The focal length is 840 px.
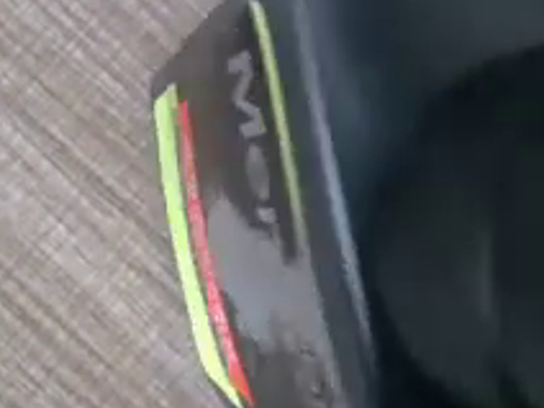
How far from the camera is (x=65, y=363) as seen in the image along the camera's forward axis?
0.558 feet

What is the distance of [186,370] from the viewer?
17.7cm

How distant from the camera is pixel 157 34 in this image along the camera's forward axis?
0.166 m

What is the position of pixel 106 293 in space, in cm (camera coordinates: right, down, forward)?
(-3.4, 1.8, 17.0)

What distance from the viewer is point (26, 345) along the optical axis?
6.60 inches

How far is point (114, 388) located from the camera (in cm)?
17.3

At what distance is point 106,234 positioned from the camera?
168 mm

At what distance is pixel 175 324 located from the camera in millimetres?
175

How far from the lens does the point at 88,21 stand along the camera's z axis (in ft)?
0.531

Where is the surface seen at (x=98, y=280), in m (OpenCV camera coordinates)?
(-0.035, 0.015, 0.169)
